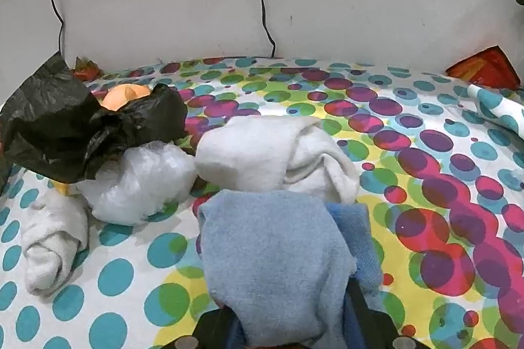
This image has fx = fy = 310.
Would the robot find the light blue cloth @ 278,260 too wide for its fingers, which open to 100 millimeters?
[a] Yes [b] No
[b]
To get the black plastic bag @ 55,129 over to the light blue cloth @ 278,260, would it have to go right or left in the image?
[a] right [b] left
[a]
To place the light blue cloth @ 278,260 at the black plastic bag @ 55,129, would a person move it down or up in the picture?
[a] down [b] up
[b]
